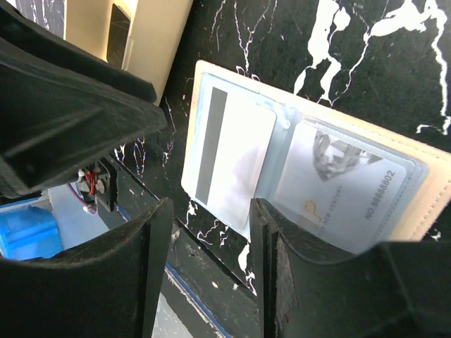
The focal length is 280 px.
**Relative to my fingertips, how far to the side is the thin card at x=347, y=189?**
Right 6.4 centimetres

